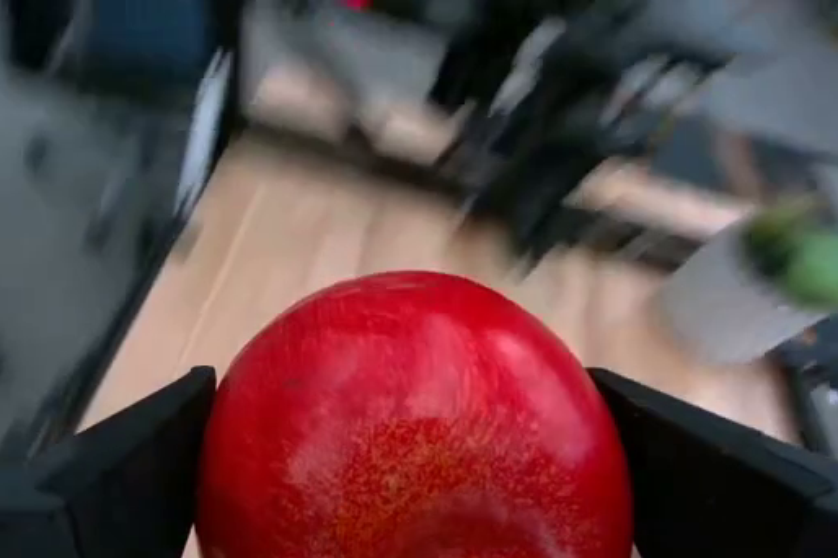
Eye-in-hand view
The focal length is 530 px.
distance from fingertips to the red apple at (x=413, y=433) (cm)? About 3.4 cm.
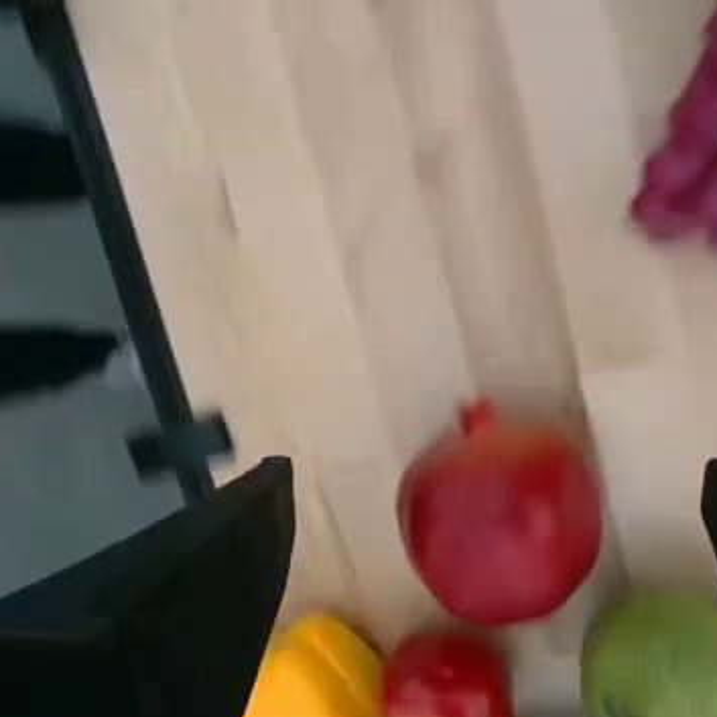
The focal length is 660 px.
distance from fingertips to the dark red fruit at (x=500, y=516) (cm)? About 12.4 cm.
